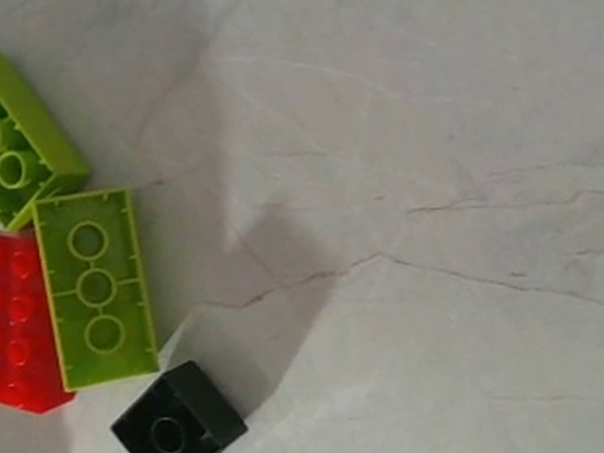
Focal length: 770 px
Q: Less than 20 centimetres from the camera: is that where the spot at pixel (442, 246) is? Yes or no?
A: No.
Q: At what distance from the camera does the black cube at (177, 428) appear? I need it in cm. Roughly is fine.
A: I'd estimate 25 centimetres.
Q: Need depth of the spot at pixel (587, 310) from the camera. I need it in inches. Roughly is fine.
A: I'd estimate 9 inches.
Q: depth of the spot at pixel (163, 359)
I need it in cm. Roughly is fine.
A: Approximately 28 centimetres.
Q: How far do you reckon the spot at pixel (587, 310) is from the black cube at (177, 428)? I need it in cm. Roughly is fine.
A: Around 13 centimetres, point to point.
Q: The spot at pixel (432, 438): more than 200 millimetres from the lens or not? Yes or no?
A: Yes.
